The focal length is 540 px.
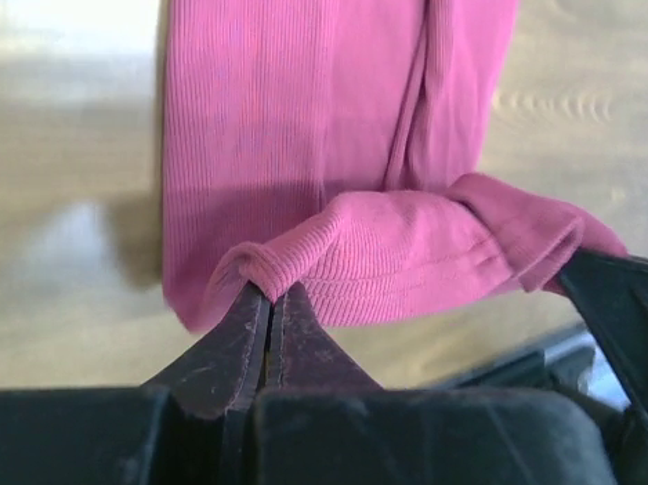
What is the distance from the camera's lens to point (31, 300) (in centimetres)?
17.8

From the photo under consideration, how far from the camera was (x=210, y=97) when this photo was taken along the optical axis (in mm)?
197

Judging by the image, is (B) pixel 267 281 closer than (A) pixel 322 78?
Yes

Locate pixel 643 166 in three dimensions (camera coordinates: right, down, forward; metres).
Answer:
(0.291, -0.070, 0.503)

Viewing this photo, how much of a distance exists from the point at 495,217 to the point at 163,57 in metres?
0.140

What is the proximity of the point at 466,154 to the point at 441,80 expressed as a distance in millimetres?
52

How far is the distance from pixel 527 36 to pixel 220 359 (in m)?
0.309

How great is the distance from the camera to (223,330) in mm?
103

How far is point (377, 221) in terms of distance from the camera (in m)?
0.176

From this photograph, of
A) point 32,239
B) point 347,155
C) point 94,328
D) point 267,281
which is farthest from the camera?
point 347,155

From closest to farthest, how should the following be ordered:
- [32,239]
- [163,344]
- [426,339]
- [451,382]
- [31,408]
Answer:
[31,408] → [32,239] → [163,344] → [426,339] → [451,382]

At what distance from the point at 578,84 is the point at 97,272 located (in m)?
0.344

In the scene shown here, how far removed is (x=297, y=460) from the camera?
0.104ft

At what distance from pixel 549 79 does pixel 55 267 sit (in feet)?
1.039

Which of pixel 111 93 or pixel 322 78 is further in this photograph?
pixel 322 78

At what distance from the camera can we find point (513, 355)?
0.436 meters

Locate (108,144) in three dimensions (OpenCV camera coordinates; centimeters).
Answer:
(-7.4, -3.4, 18.1)

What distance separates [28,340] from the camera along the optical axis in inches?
7.16

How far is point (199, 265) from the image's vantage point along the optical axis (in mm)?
214

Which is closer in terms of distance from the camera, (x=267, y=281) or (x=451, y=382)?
(x=267, y=281)

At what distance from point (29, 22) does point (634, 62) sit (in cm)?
43.9

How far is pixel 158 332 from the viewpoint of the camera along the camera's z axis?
0.215m

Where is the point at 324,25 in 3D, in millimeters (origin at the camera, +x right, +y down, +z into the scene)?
(0, -89, 221)
